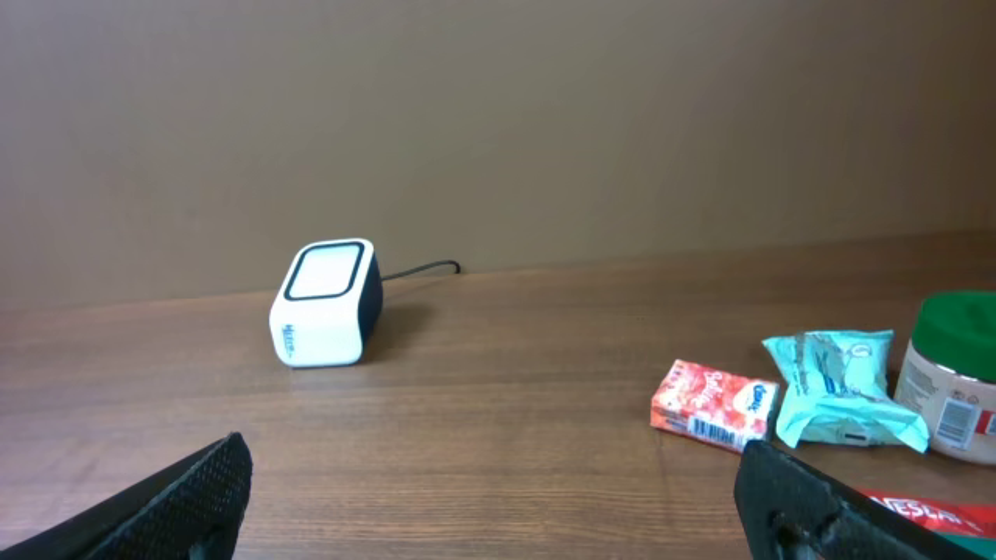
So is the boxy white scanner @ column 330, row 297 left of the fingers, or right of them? Measured against the claw, the boxy white scanner @ column 330, row 297 lies left.
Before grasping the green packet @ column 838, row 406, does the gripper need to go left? no
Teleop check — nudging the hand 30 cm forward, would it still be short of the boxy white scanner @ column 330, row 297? yes
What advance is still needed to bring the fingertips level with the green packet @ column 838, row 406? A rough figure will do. The axial distance from the jaws to the green packet @ column 838, row 406 is 17 cm.
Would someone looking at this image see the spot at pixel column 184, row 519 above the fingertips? No.
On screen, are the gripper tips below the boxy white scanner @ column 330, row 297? Yes.
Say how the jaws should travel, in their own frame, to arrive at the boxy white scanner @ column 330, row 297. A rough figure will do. The hand-frame displacement from the fingertips to the boxy white scanner @ column 330, row 297 is 16 cm to the left, 15 cm down and 36 cm forward.
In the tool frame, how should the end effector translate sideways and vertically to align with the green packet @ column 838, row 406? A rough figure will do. The in-plane displacement from the gripper axis to the green packet @ column 838, row 406 amounts to 21 cm to the right and 13 cm down.
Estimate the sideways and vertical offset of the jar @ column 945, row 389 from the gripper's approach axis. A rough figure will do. The alignment correction needed for the jar @ column 945, row 389 in the end effector's frame is 26 cm to the right and 11 cm down.
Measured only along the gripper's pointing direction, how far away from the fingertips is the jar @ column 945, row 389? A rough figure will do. The along-axis distance from the fingertips to the jar @ column 945, row 389 works out to 17 cm.
